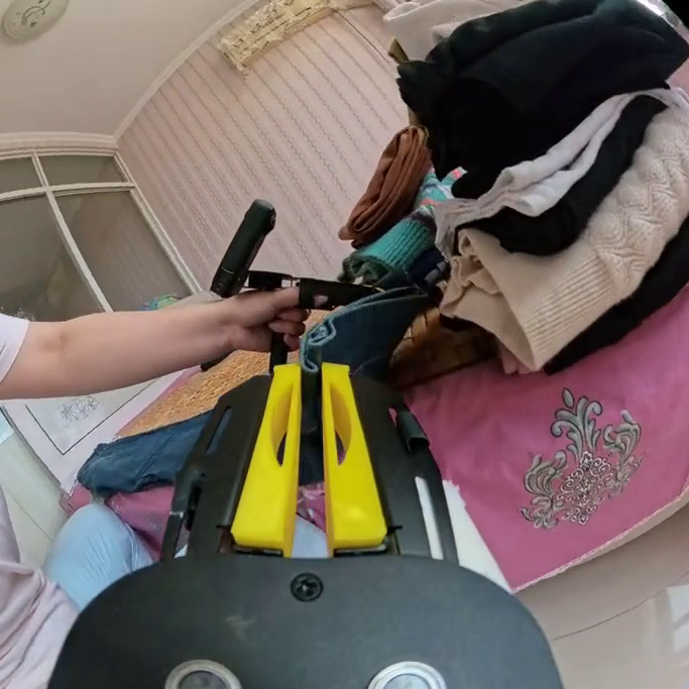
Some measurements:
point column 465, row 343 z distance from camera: 33.0 centimeters.
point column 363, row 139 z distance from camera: 195.1 centimeters.
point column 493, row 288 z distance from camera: 23.7 centimeters.
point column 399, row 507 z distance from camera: 6.2 centimeters.
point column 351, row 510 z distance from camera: 6.1 centimeters.
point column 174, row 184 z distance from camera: 223.8 centimeters.
